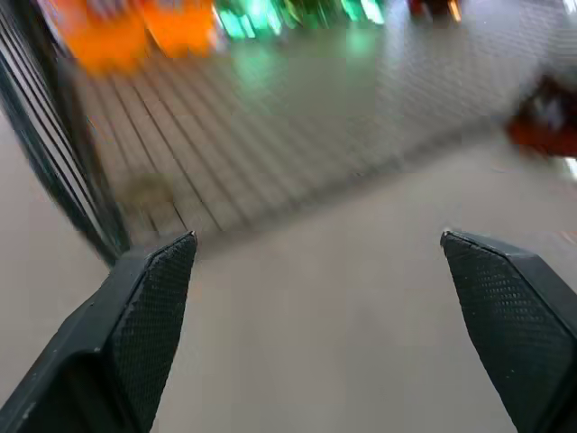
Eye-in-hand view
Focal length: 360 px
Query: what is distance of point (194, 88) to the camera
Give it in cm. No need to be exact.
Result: I'd estimate 28 centimetres.
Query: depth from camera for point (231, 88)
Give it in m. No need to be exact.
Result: Point (231, 88) sits about 0.27 metres away.
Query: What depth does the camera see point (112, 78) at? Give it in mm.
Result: Maybe 298 millimetres.
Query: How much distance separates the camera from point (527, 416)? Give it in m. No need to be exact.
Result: I'd say 0.07 metres.
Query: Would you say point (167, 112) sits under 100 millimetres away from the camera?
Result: No.
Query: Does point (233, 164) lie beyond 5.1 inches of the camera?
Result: Yes.
